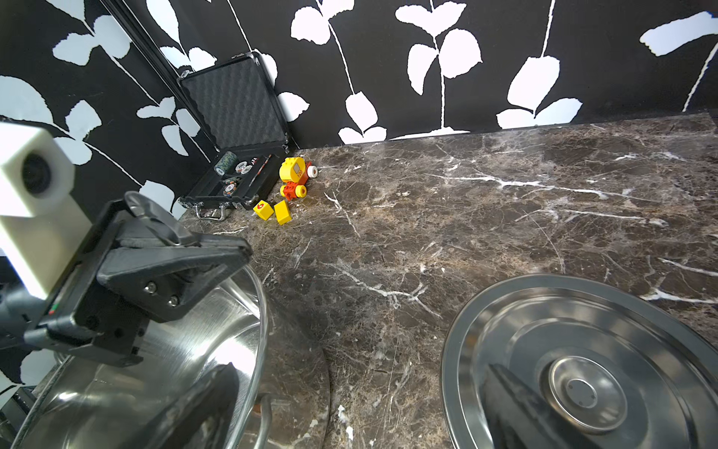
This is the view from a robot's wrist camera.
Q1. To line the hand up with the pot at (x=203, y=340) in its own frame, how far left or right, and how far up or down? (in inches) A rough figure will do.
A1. left by 8 in, down by 7 in

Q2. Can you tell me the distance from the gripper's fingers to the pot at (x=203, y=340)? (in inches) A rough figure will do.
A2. 13 in

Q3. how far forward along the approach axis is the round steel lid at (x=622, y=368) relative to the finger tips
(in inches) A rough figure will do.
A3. 4 in

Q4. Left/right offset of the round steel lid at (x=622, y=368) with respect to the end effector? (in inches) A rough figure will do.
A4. right by 10 in

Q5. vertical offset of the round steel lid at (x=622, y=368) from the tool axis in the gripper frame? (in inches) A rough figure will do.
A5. down by 5 in

